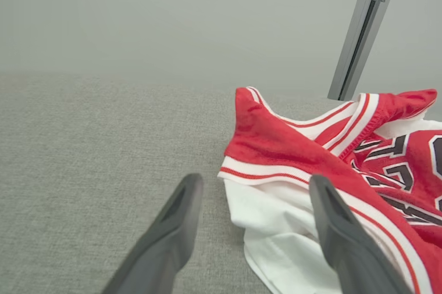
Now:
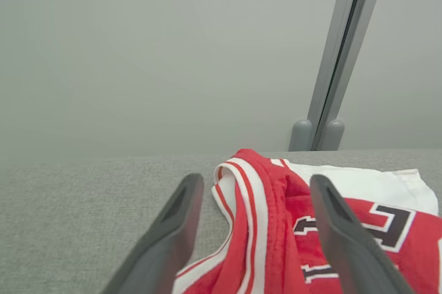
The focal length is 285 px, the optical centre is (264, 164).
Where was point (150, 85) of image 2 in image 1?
[203, 56]
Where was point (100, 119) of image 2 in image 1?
[162, 81]
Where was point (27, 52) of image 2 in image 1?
[119, 23]
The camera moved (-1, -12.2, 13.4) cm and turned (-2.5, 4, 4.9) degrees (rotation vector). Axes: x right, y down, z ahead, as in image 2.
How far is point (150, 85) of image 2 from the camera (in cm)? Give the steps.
Match in image 1: (203, 56)
Lens distortion: small
With the camera's turn undone = (203, 56) rotated by (2.5, -4, -4.9) degrees = (171, 46)
Disparity in y = 46 − 85 = -39 px
Pixels from centre = 46 − 164 = -118 px
Depth = (focal length × move down − pixels from centre × move ahead) / disparity = (285 × (-12.2) − (-118) × 13.4) / (-39) = (-3477 − (-1581.2)) / (-39) = -1895.8 / (-39) = 48.6 cm
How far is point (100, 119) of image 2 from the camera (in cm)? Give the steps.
Match in image 1: (162, 81)
Lens distortion: small
With the camera's turn undone = (162, 81) rotated by (2.5, -4, -4.9) degrees = (130, 75)
Disparity in y = 75 − 119 = -44 px
Pixels from centre = 75 − 164 = -89 px
Depth = (focal length × move down − pixels from centre × move ahead) / disparity = (285 × (-12.2) − (-89) × 13.4) / (-44) = (-3477 − (-1192.6)) / (-44) = -2284.4 / (-44) = 51.9 cm
